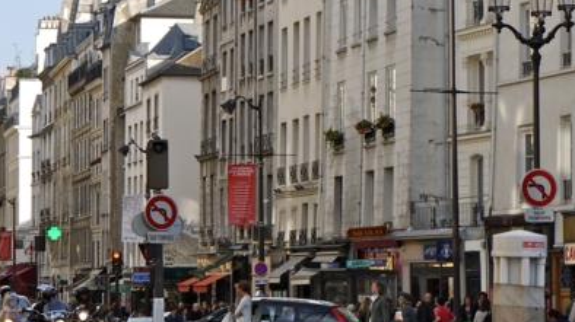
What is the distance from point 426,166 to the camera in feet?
203

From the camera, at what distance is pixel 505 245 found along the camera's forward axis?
39.7ft

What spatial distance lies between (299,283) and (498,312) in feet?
193

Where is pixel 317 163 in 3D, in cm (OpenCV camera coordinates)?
(93, 9, 7225)

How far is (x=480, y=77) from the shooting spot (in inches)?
2263

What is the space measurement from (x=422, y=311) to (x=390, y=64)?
15.5 metres

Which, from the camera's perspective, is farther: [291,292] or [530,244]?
[291,292]

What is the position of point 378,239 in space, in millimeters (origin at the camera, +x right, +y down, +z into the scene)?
(2508, 2167, 63868)

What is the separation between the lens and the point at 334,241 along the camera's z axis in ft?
226

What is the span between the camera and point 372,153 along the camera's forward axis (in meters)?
65.6

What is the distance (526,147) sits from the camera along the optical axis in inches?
2124

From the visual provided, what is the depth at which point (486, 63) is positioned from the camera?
5691cm

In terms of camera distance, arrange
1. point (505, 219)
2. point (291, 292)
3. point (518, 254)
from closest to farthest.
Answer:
point (518, 254) < point (505, 219) < point (291, 292)

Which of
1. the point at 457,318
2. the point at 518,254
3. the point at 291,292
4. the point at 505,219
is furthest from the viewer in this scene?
the point at 291,292

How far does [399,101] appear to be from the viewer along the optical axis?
2485 inches

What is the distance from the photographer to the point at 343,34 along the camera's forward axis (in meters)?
70.3

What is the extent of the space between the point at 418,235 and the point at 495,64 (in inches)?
263

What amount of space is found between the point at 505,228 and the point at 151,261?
570 inches

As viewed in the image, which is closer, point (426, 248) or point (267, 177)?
point (426, 248)

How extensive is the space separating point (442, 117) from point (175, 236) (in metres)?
24.1

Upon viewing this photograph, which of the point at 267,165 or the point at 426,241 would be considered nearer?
the point at 426,241

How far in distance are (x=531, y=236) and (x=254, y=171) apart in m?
54.5

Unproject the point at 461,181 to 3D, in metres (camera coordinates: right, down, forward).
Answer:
(4.37, 0.51, 58.18)
